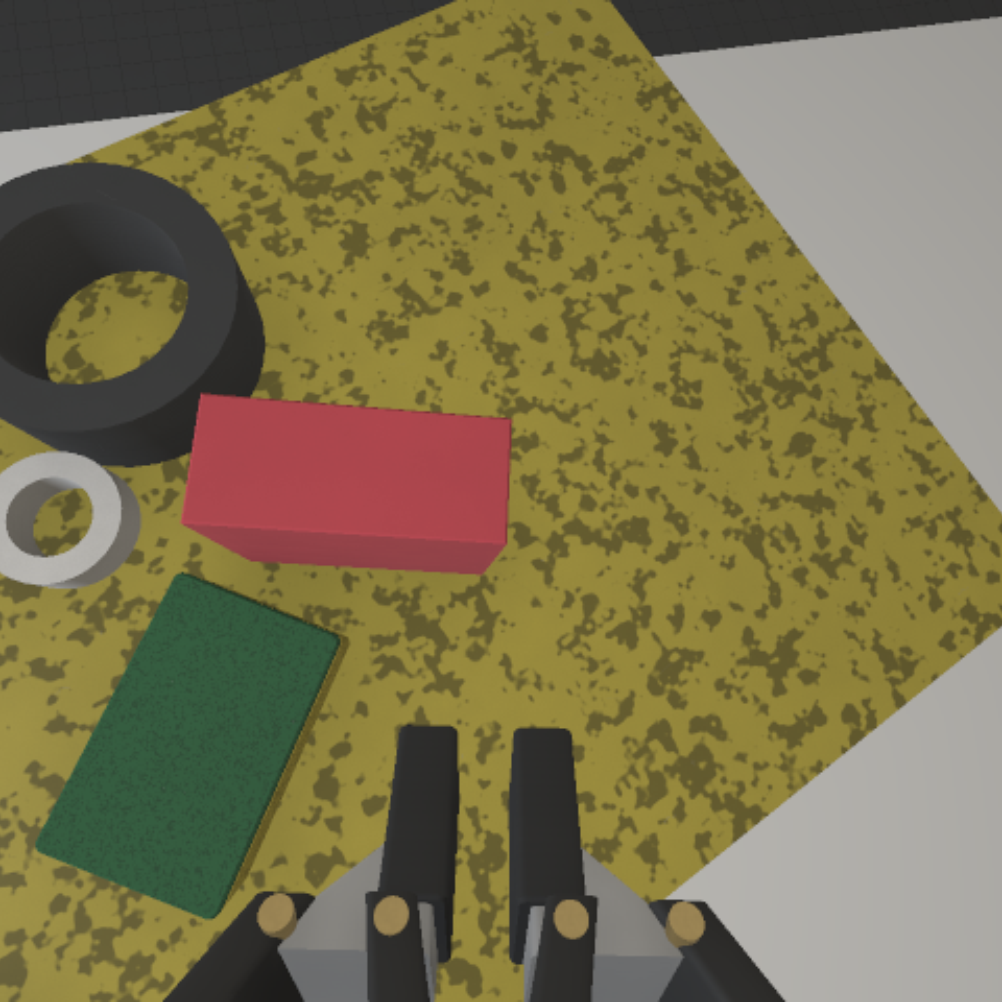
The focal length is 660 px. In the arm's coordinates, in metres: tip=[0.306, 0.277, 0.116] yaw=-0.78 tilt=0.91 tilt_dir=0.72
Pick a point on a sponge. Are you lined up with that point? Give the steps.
Sponge: pixel (195, 748)
Where the gripper would land, going straight down: (447, 700)
Gap right in the picture ≈ -0.088 m
Gap up in the picture ≈ -0.015 m
Picture right, in the arm's axes = (cos(yaw), sin(yaw)) = (cos(-0.78), sin(-0.78)) = (0.711, -0.703)
Picture up, in the arm's axes = (-sin(yaw), cos(yaw)) = (0.703, 0.711)
Move = gap right · picture right + gap up · picture up = -0.088 · (0.711, -0.703) + (-0.015) · (0.703, 0.711) = (-0.073, 0.051) m
Goal = tip + move = (0.306, 0.277) + (-0.073, 0.051) = (0.233, 0.328) m
Distance to move = √((-0.073)² + 0.051²) = 0.089 m
Lined up (within 0.02 m)? 0.089 ≥ 0.02, so no
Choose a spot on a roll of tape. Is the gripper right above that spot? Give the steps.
Roll of tape: pixel (24, 504)
Where the gripper would land, going straight down: (447, 700)
Gap right in the picture ≈ -0.174 m
Gap up in the picture ≈ 0.074 m
Picture right, in the arm's axes = (cos(yaw), sin(yaw)) = (cos(-0.78), sin(-0.78)) = (0.711, -0.703)
Picture up, in the arm's axes = (-sin(yaw), cos(yaw)) = (0.703, 0.711)
Move = gap right · picture right + gap up · picture up = -0.174 · (0.711, -0.703) + 0.074 · (0.703, 0.711) = (-0.072, 0.175) m
Goal = tip + move = (0.306, 0.277) + (-0.072, 0.175) = (0.234, 0.452) m
Distance to move = √((-0.072)² + 0.175²) = 0.189 m
Lined up (within 0.02 m)? 0.189 ≥ 0.02, so no
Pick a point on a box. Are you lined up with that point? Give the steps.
Box: pixel (349, 485)
Where the gripper would land, going straight down: (447, 700)
Gap right in the picture ≈ -0.036 m
Gap up in the picture ≈ 0.069 m
Picture right, in the arm's axes = (cos(yaw), sin(yaw)) = (cos(-0.78), sin(-0.78)) = (0.711, -0.703)
Picture up, in the arm's axes = (-sin(yaw), cos(yaw)) = (0.703, 0.711)
Move = gap right · picture right + gap up · picture up = -0.036 · (0.711, -0.703) + 0.069 · (0.703, 0.711) = (0.023, 0.074) m
Goal = tip + move = (0.306, 0.277) + (0.023, 0.074) = (0.329, 0.351) m
Distance to move = √(0.023² + 0.074²) = 0.077 m
Lined up (within 0.02 m)? 0.077 ≥ 0.02, so no
